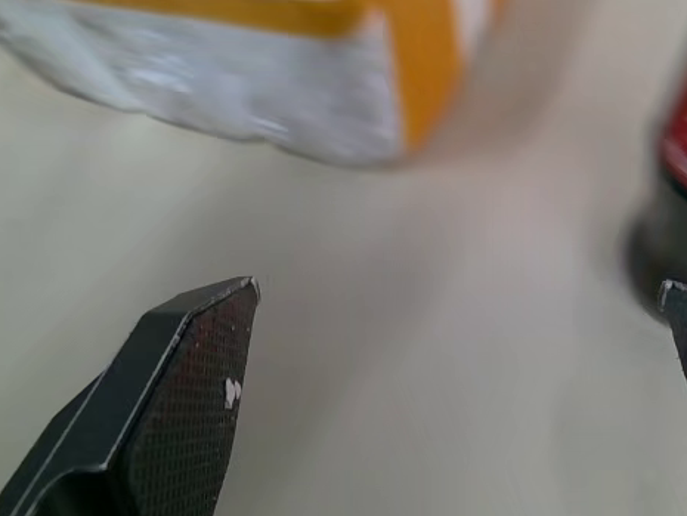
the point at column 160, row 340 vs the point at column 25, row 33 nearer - the point at column 160, row 340
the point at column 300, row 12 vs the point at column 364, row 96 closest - the point at column 300, row 12
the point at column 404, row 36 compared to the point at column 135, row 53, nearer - the point at column 404, row 36
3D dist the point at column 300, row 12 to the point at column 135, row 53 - 103 mm
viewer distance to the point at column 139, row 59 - 254 mm
